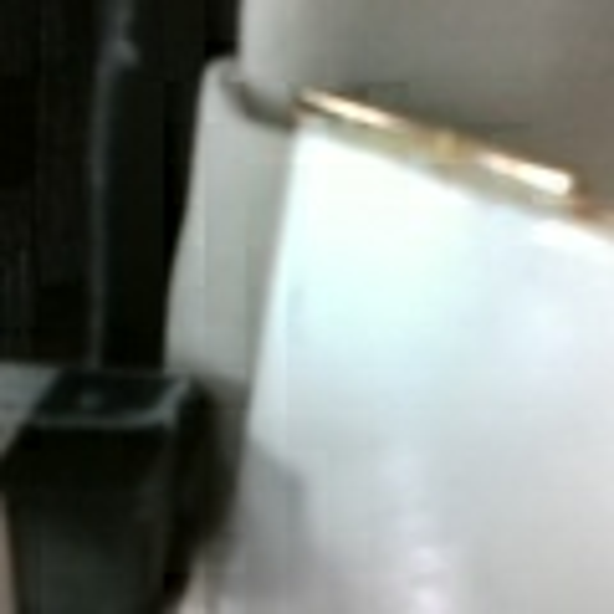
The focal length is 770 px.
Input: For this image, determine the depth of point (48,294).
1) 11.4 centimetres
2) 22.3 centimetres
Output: 2
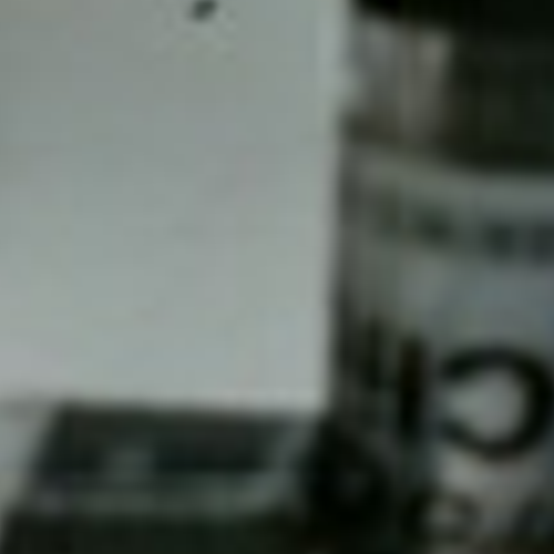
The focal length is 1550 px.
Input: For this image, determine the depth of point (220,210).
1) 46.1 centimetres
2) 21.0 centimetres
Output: 2
